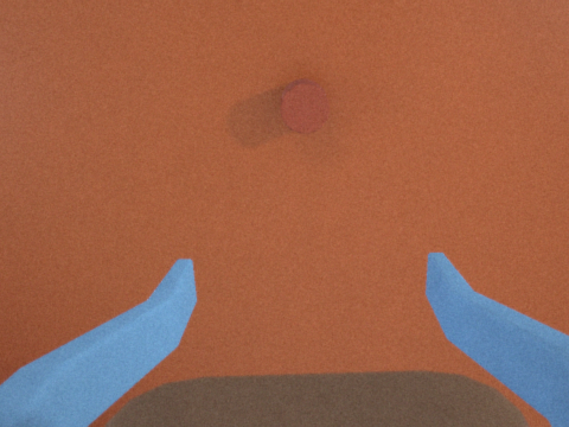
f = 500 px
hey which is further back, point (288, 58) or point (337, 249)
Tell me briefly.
point (337, 249)
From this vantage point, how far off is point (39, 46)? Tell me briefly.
Roughly 41.5 cm from the viewpoint.
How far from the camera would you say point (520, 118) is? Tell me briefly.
It's roughly 43.0 cm from the lens.
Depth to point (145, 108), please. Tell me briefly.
I'd estimate 43.3 cm.
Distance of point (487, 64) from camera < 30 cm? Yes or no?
no
